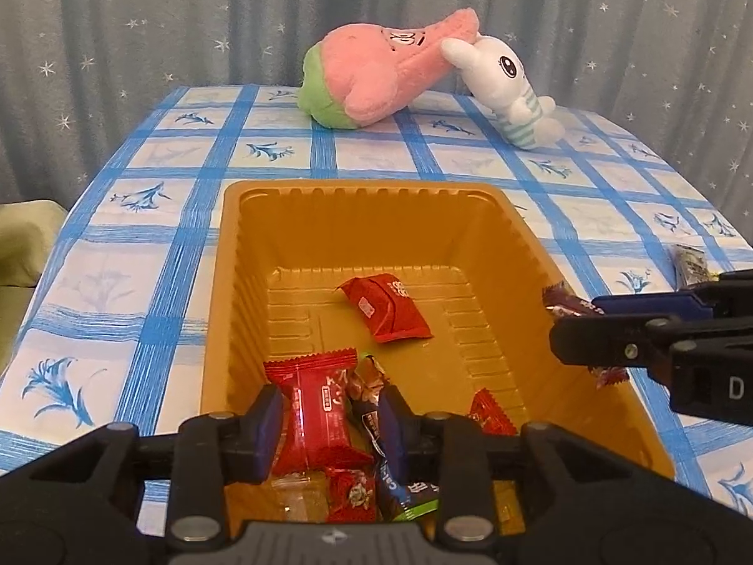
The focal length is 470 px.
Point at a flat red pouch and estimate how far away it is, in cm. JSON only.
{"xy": [387, 307], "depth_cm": 30.7}
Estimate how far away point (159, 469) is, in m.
0.092
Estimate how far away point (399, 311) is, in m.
0.309
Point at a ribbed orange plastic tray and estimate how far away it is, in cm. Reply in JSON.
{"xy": [520, 236], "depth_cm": 31.1}
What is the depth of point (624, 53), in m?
0.737
